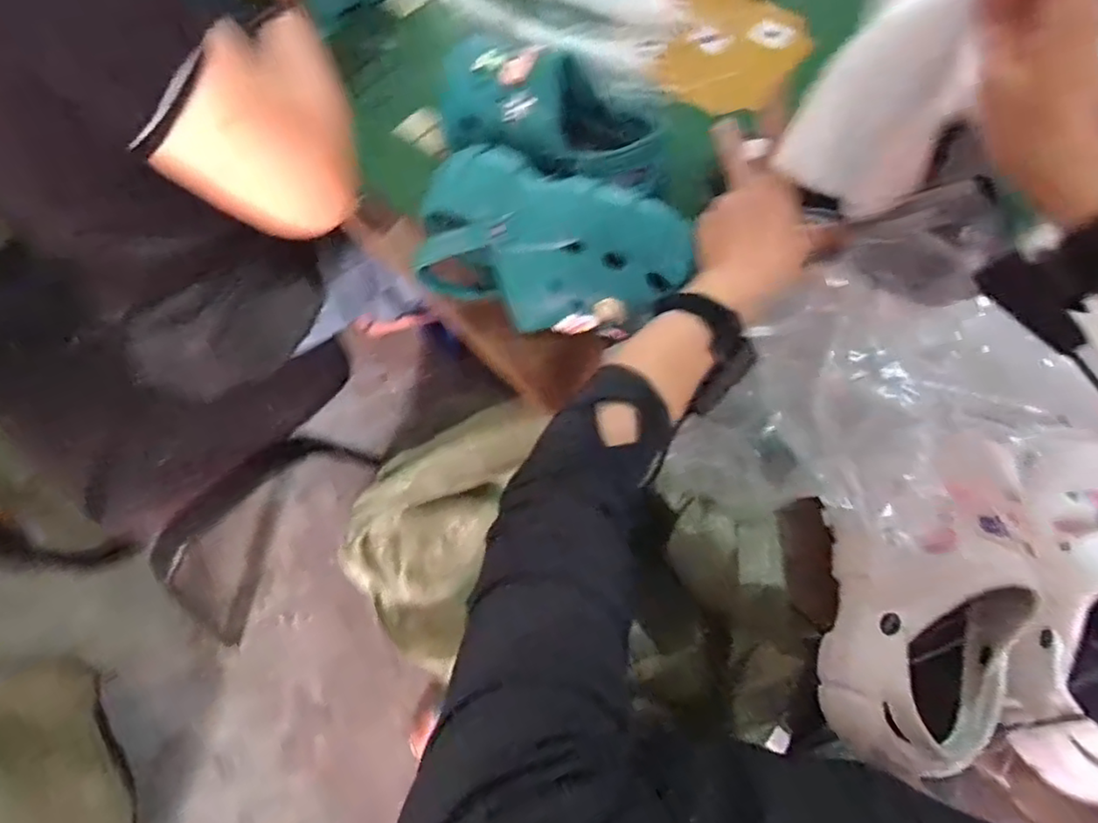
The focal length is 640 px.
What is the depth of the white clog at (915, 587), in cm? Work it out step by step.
Edge pixels: (955, 439), (931, 777)
True span ≈ 25.3 cm
Span in the image = √((955 - 931)² + (777 - 439)²) = 339 px
Distance = focal length · true span / span in the image = 640 · 25.3 / 339 = 47.8 cm
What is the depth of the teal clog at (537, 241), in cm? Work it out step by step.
Edge pixels: (424, 194), (686, 282)
True span ≈ 23.7 cm
Span in the image = √((686 - 424)² + (282 - 194)²) = 276 px
Distance = focal length · true span / span in the image = 640 · 23.7 / 276 = 55.0 cm
